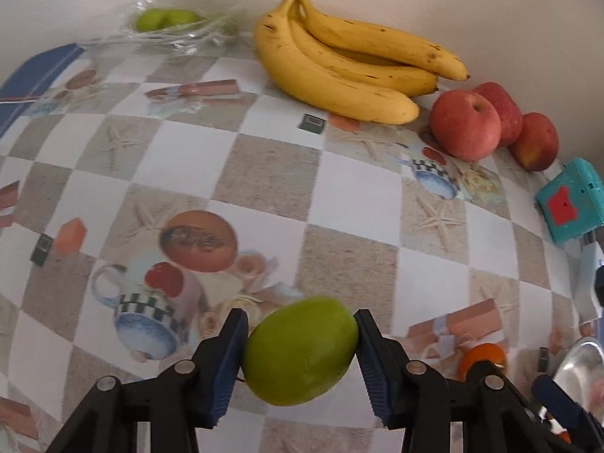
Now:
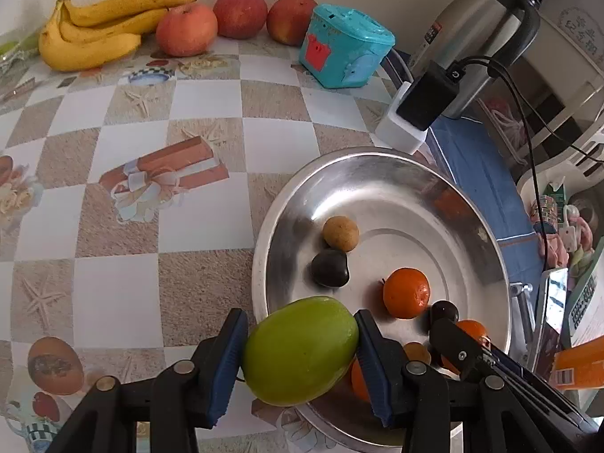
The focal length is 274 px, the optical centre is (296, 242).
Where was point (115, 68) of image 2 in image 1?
[382, 137]
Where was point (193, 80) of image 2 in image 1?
[477, 208]
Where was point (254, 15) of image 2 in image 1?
[516, 131]
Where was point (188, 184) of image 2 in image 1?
hidden
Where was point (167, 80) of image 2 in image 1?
[456, 197]
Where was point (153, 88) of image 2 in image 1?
[446, 204]
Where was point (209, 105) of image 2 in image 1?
[496, 254]
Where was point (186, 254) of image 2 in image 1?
hidden
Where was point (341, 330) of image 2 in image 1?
moved
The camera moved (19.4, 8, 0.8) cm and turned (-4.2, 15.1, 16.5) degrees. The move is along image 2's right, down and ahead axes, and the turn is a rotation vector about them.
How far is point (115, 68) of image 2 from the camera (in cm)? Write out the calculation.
In image 1: (382, 137)
Lens distortion: too large to triangulate
Depth: about 21.3 cm
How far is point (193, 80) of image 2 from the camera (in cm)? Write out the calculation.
In image 1: (477, 208)
Lens distortion: too large to triangulate
Depth: about 22.9 cm
